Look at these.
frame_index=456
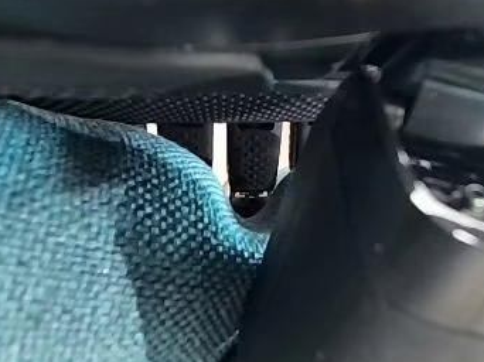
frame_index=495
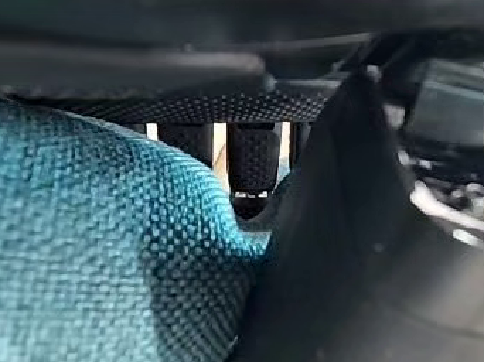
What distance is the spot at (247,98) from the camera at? 7.9 cm
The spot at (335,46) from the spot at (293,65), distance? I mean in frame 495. 0.8 cm
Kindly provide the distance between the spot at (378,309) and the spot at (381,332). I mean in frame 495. 0.4 cm
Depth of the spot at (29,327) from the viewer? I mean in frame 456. 8.2 cm
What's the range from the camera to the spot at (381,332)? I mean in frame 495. 6.8 cm
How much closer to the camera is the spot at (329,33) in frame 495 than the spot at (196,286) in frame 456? 2.3 cm
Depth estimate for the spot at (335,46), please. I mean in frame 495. 6.2 cm
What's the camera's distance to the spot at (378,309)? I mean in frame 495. 6.7 cm
